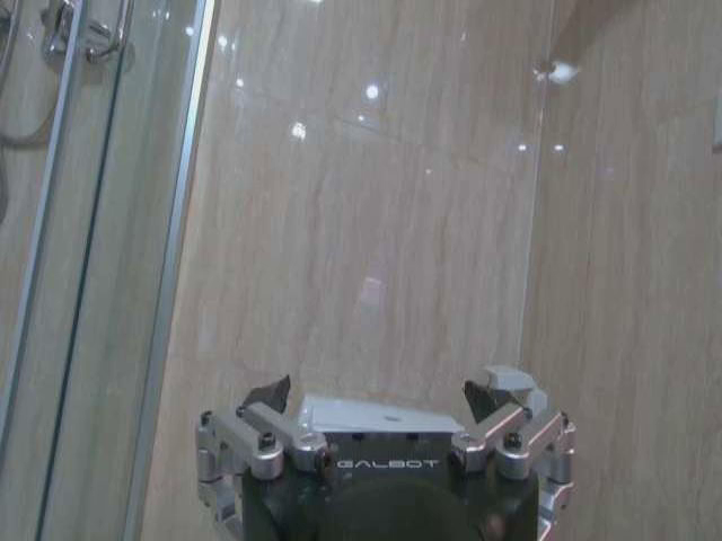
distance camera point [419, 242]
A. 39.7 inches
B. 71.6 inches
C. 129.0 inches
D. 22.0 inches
A. 39.7 inches
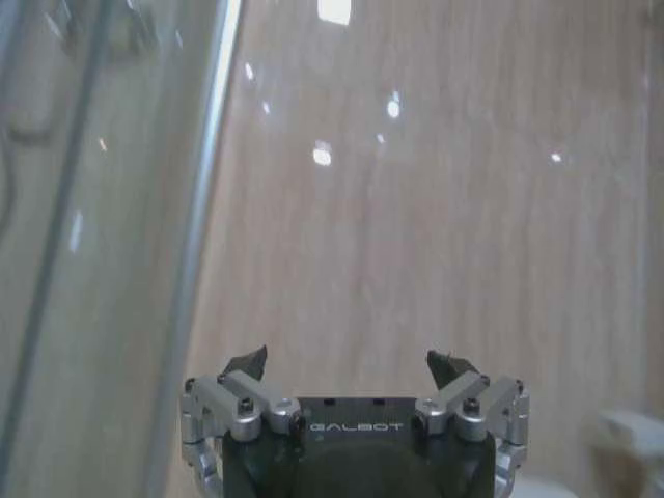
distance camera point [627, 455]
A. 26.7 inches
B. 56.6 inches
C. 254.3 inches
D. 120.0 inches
A. 26.7 inches
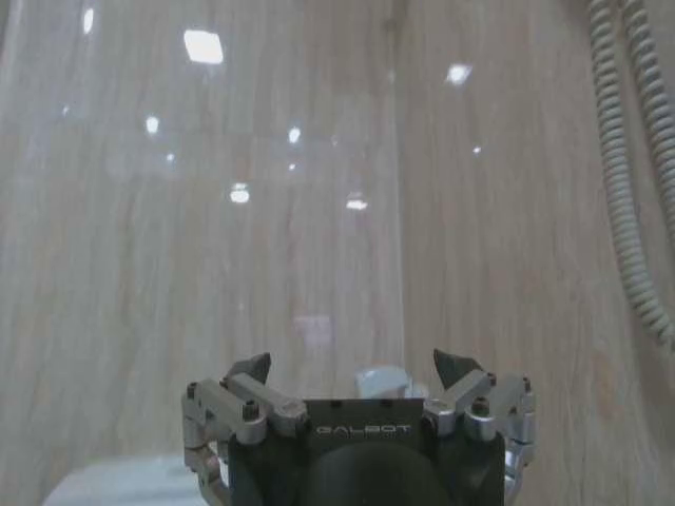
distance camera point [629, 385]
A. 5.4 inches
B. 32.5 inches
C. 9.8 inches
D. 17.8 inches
C. 9.8 inches
